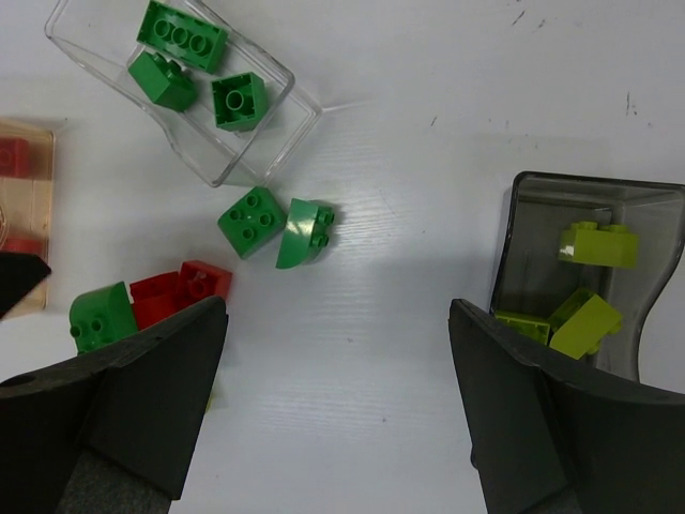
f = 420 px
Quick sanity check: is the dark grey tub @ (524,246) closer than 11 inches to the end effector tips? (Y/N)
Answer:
Y
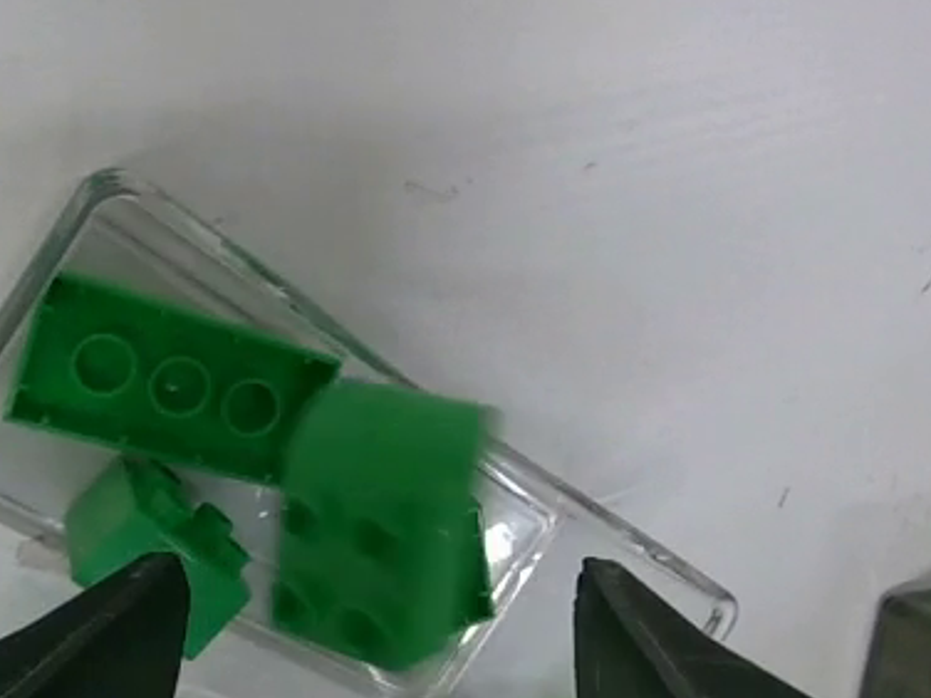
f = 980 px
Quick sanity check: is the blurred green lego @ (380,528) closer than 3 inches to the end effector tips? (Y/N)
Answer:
Y
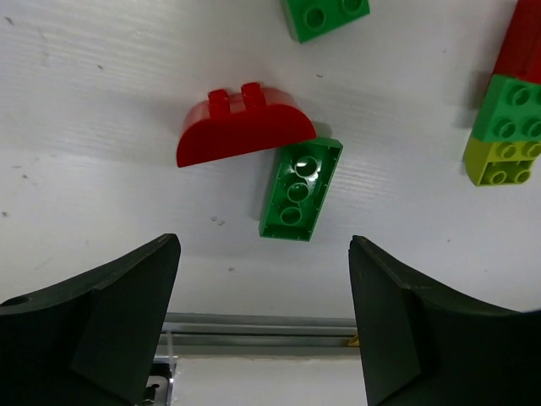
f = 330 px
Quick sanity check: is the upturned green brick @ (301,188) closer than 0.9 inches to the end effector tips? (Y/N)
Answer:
N
